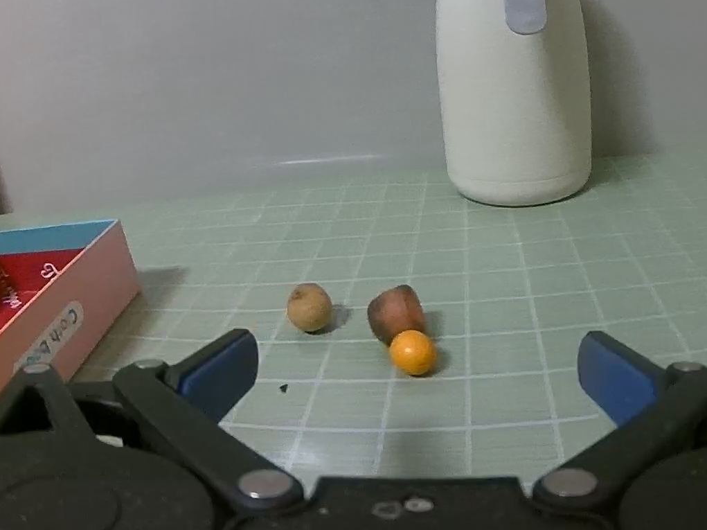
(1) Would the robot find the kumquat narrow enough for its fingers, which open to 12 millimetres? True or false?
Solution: False.
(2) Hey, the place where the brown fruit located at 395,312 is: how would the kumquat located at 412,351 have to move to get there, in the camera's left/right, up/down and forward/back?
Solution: 9 millimetres left, 16 millimetres up, 16 millimetres forward.
